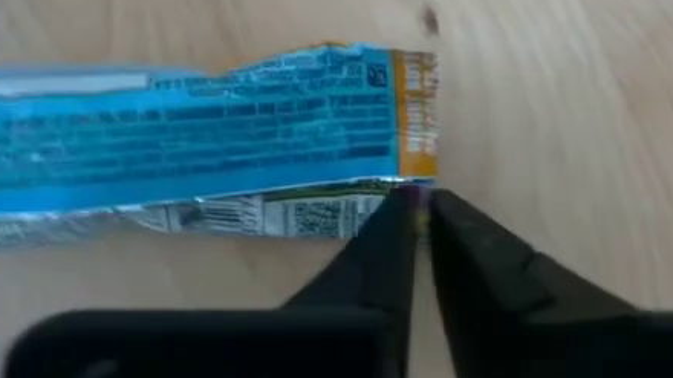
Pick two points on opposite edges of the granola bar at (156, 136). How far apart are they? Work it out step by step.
Actual span ≈ 3.3 cm
Edges: (153, 68), (162, 230)
Apparent span = √((162 − 153)² + (230 − 68)²) = 162 px
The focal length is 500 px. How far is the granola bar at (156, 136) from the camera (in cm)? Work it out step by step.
Depth = focal length × actual span ÷ apparent span = 500 × 3.3 ÷ 162 = 10.2 cm
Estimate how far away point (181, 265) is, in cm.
10.9
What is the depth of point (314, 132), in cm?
10.1
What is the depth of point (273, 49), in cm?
11.2
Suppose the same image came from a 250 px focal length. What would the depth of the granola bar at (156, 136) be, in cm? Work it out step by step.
Depth = focal length × actual span ÷ apparent span = 250 × 3.3 ÷ 162 = 5.1 cm
